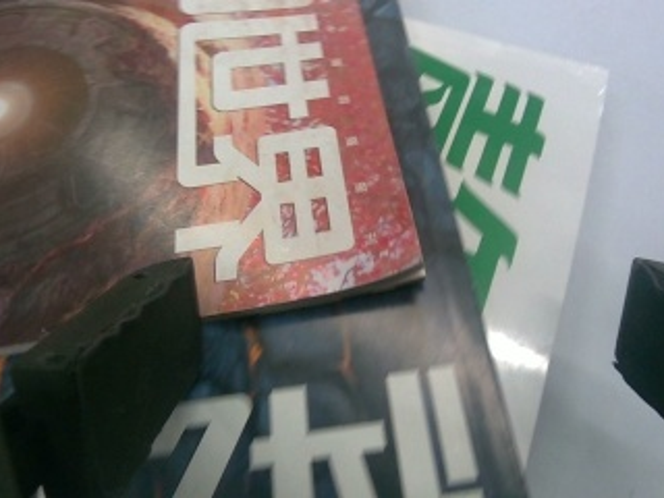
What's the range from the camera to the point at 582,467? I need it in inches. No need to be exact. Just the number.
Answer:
4
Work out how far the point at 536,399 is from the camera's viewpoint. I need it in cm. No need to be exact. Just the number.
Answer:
10
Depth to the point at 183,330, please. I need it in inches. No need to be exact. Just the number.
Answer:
3
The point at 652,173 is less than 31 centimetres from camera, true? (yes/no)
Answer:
Yes.
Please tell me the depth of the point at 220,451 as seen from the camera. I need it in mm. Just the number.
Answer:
90
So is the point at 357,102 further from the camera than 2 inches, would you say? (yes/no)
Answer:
Yes.
